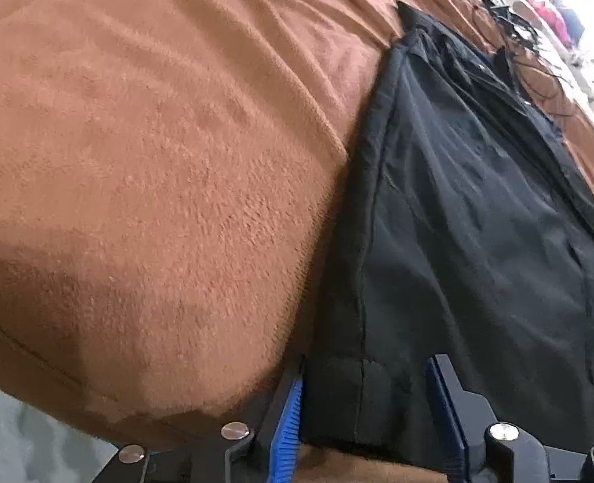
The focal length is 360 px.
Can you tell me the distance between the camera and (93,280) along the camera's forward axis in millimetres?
97

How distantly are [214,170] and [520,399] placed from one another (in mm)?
178

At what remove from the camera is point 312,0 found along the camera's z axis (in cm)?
27.0

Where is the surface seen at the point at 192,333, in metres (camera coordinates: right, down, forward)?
(-0.033, 0.027, 0.106)

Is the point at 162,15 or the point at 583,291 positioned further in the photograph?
the point at 583,291

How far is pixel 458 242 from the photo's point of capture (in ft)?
0.54

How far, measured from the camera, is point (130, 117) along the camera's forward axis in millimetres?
128

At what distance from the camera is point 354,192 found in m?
0.15

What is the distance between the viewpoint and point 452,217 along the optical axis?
0.560ft

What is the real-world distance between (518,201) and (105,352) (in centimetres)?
31.0

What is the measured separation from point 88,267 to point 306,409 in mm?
80

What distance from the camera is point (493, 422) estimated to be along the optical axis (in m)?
0.07

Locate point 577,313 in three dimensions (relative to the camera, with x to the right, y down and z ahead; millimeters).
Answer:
(232, 57, 228)

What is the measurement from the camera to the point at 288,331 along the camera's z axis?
4.78 inches

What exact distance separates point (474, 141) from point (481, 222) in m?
0.11

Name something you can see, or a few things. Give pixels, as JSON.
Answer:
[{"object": "black garment", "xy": [479, 228]}]

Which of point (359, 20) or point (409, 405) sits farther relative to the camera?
point (359, 20)

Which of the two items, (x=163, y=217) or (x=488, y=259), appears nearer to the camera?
(x=163, y=217)
